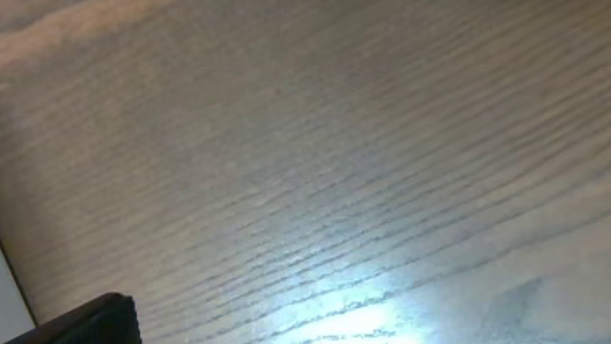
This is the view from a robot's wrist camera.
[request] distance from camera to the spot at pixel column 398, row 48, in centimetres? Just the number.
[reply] 22.6
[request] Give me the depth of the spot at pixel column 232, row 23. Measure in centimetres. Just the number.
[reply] 23.8
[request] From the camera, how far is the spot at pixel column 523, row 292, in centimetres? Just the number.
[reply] 23.4
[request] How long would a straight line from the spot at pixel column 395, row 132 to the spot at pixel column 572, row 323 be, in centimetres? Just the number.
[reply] 12.1
